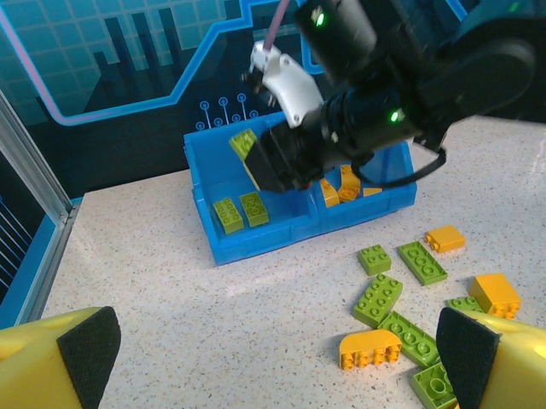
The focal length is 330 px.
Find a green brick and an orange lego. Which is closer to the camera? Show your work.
Green brick: at (384, 291), depth ≈ 38.9 cm
Orange lego: at (374, 347), depth ≈ 33.1 cm
Compare the depths: 33.1 < 38.9
Answer: orange lego
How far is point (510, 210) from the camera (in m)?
0.498
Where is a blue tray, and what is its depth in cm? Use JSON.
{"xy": [300, 216], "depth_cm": 46.4}
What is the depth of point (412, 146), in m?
0.672
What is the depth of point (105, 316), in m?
0.087
